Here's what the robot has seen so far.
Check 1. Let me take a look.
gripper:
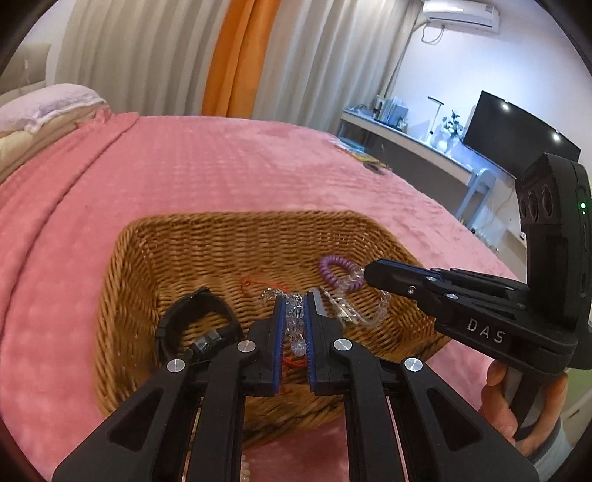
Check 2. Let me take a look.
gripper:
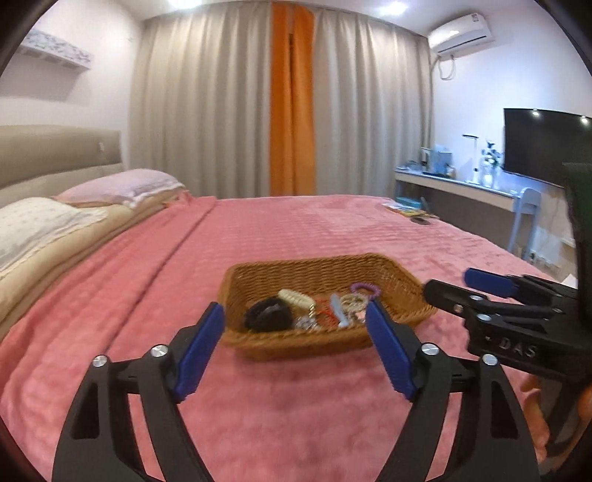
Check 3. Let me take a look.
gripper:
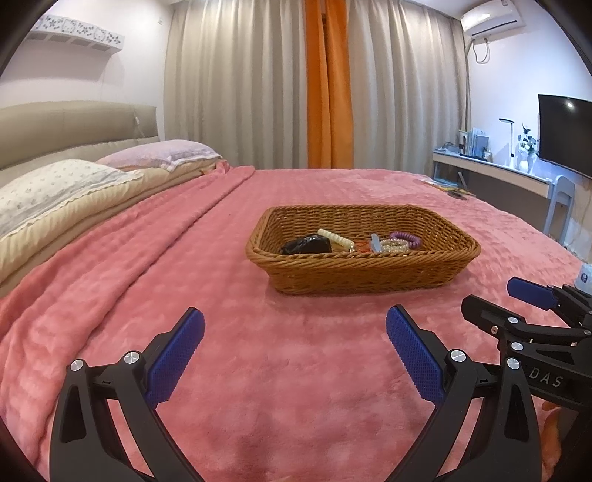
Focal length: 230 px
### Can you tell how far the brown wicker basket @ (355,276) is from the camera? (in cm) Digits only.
23.4

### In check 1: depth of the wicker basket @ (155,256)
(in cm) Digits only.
18.4

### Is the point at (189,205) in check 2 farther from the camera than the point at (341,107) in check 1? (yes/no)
no

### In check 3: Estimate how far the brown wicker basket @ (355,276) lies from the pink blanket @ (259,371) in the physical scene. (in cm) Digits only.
13.5

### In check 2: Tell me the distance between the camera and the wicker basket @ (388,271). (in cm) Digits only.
37.4

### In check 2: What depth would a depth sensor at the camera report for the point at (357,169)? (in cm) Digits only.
206.6

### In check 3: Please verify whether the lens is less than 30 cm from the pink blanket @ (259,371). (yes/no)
yes

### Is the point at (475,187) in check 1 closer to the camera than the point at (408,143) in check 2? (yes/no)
yes

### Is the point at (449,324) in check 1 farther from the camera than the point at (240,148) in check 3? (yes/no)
no

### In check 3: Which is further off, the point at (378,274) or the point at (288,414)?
point at (378,274)

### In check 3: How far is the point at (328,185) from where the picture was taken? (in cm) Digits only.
85.6

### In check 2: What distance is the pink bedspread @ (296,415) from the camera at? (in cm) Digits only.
18.2

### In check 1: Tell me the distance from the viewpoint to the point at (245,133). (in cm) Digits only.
79.1

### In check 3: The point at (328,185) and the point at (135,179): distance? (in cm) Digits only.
68.6

